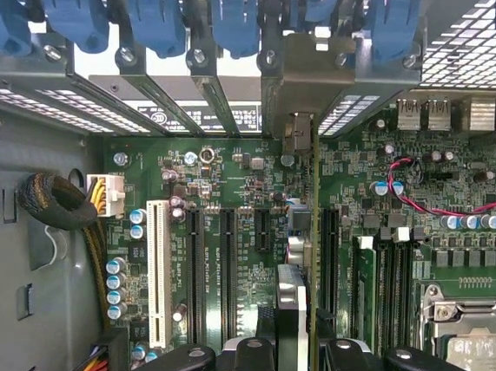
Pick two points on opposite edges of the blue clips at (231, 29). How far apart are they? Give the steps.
True size ≈ 1.2 cm
Edge pixels: (213, 29), (259, 29)
Apparent size = 259 − 213 = 46 px
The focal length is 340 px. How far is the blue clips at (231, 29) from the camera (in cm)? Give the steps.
Depth = focal length × true size / apparent size = 340 × 1.2 / 46 = 8.9 cm
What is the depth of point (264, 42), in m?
0.10
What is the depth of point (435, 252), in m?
0.21
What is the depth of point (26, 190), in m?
0.14
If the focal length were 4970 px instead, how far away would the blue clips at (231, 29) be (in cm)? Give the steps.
Depth = focal length × true size / apparent size = 4970 × 1.2 / 46 = 129.7 cm
